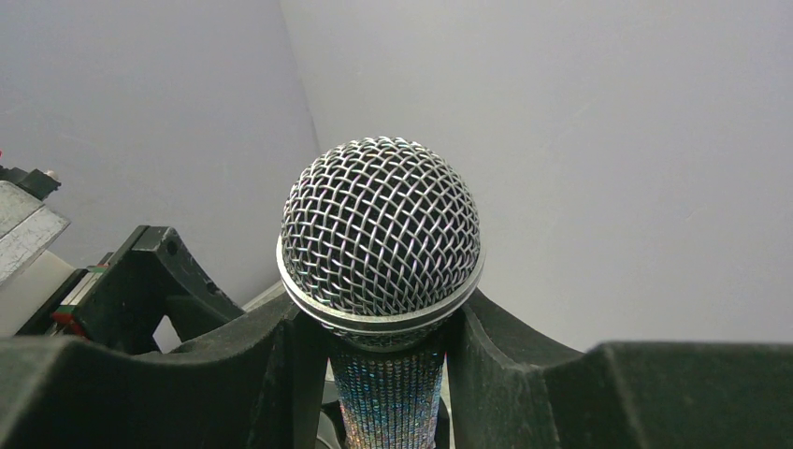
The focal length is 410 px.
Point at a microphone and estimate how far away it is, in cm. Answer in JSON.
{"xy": [381, 256], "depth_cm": 8.4}
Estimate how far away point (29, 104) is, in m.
0.400
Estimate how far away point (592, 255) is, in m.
0.396
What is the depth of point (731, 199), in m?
0.285
